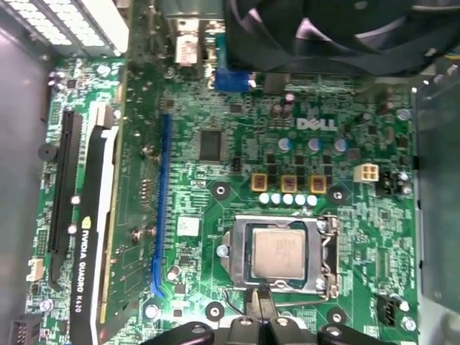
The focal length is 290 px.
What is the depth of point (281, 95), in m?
0.190
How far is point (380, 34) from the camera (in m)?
0.127
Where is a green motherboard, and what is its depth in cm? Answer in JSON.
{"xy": [241, 154], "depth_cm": 18.6}
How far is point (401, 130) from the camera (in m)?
0.187
